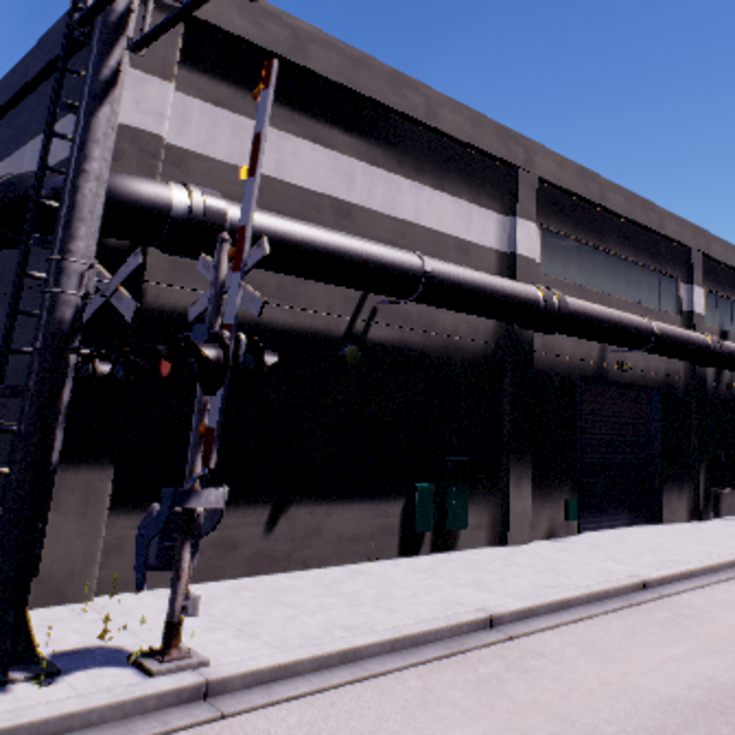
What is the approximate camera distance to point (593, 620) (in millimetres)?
13037

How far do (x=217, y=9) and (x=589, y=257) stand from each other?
13937 millimetres

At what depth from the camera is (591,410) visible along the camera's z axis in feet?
71.6

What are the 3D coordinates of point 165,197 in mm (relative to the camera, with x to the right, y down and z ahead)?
(-3120, -2685, 10779)

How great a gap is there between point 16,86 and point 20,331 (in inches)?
270

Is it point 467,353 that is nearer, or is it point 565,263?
point 467,353

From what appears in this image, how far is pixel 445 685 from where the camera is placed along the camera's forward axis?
31.7 ft

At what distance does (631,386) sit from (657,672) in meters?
13.7

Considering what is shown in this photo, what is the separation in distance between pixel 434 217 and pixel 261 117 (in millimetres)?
8427

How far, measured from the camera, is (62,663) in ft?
29.6

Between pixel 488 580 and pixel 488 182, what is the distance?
32.3 feet

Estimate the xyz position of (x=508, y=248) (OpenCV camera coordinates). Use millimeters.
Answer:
(3903, -3337, 18729)

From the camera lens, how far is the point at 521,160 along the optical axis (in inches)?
738

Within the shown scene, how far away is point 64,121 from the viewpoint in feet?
46.1

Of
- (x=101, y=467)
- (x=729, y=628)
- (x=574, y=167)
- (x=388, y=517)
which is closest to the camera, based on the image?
(x=101, y=467)

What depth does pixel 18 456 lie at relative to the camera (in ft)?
28.3

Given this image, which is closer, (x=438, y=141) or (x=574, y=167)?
(x=438, y=141)

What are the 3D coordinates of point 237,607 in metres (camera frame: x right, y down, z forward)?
(-1.94, 3.51, 11.72)

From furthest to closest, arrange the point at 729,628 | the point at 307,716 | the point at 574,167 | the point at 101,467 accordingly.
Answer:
the point at 574,167 → the point at 729,628 → the point at 101,467 → the point at 307,716

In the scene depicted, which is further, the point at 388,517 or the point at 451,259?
the point at 451,259

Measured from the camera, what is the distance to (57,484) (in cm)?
1120

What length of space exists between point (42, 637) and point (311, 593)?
14.0 ft

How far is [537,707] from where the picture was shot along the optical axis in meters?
9.09
